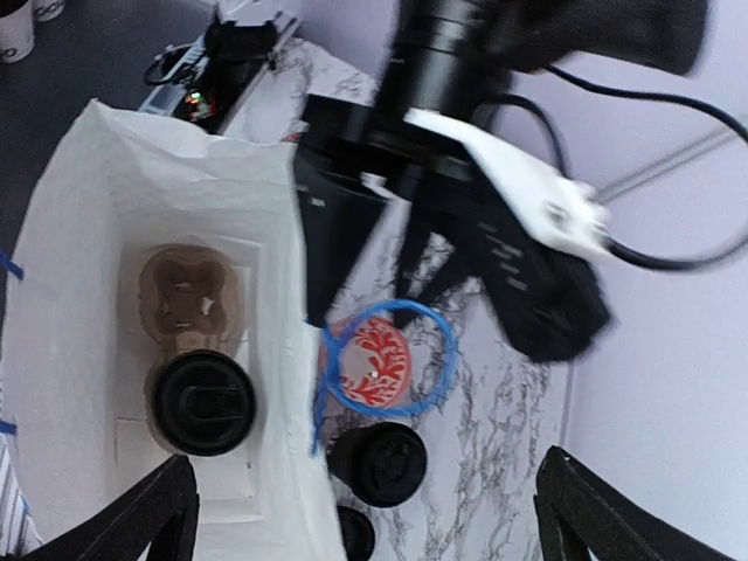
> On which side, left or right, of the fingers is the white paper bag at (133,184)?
Going by the photo, left.
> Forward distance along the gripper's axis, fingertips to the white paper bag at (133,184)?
7.9 in ahead.
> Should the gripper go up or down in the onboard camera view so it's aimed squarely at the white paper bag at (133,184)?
Nudge it up.
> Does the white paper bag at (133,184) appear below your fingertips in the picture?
No.
